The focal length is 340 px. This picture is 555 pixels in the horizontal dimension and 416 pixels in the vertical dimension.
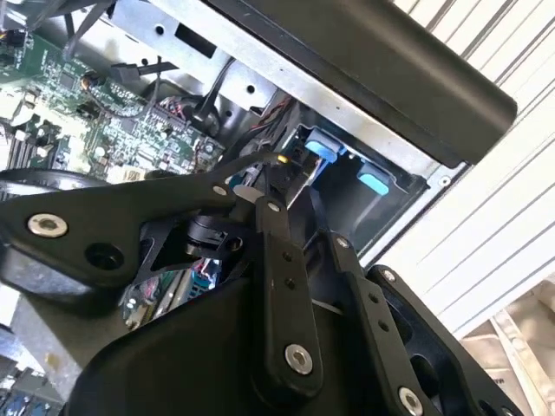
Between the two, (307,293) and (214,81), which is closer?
(307,293)

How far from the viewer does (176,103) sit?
0.289m

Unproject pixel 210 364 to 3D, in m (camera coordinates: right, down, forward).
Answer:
(-0.012, 0.029, 0.063)

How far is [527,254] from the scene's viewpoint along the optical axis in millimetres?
374

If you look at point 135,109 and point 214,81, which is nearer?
point 214,81

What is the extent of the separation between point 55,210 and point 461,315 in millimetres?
472

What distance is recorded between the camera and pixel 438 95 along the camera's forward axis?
0.457 feet

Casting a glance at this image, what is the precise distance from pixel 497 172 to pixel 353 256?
0.938ft

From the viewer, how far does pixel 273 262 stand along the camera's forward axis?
0.284ft

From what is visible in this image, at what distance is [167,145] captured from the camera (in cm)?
31.3

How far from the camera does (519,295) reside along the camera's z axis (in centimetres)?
40.6

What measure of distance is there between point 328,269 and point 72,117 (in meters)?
0.297

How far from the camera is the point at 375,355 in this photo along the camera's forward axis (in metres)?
0.071

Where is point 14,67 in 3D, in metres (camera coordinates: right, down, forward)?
(-0.221, -0.118, 0.287)

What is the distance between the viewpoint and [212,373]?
0.061 metres

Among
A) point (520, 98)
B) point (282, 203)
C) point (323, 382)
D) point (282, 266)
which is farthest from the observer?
point (520, 98)

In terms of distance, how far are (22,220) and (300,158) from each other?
0.422 feet

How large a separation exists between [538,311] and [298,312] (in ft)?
2.520

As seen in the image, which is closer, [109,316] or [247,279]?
[109,316]

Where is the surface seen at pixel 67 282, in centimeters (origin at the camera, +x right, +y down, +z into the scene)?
(-3.8, 1.4, 6.1)

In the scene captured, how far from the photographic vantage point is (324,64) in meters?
0.136

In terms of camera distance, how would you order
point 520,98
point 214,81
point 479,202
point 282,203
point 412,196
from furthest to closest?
1. point 479,202
2. point 520,98
3. point 214,81
4. point 412,196
5. point 282,203

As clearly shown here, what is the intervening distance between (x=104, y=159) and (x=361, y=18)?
273 millimetres
